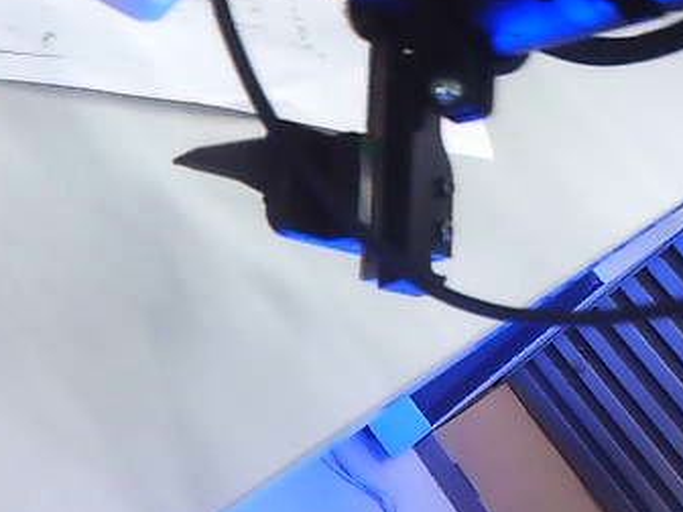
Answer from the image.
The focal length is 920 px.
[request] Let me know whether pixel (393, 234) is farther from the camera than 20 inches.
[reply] No
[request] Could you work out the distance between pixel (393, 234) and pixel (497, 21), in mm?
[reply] 56 millimeters
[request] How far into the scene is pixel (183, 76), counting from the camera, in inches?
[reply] 14.6 inches
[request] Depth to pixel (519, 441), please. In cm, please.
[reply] 123.5 centimeters
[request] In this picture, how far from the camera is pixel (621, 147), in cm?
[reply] 48.8 centimeters
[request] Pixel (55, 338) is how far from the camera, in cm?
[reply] 28.6 centimeters
